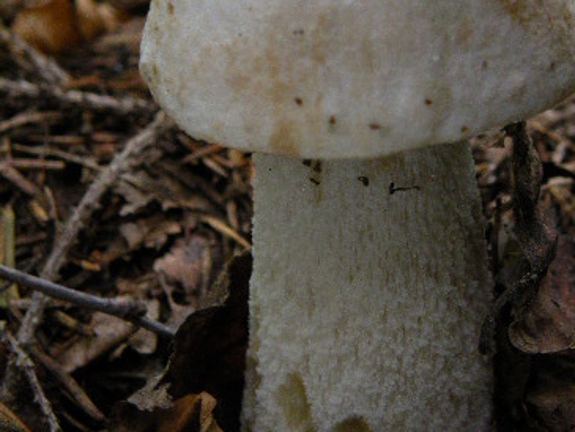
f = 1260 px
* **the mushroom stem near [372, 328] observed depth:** 20 centimeters
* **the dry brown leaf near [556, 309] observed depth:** 21 centimeters
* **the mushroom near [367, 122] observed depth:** 17 centimeters
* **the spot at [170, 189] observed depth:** 26 centimeters
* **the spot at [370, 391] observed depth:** 20 centimeters
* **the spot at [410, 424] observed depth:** 21 centimeters
